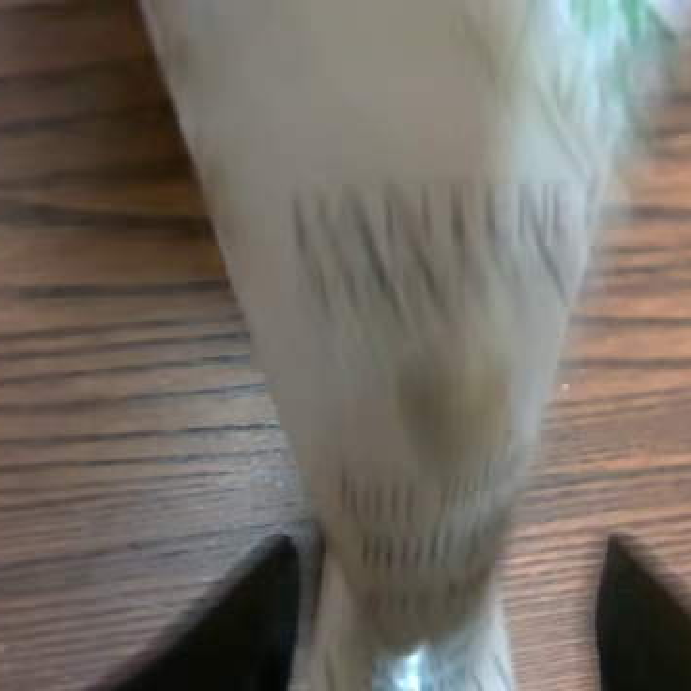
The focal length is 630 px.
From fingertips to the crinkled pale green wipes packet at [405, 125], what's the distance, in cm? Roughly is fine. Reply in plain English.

About 7 cm from the crinkled pale green wipes packet at [405, 125].

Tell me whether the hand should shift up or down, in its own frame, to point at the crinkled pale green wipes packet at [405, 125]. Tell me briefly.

Shift up.

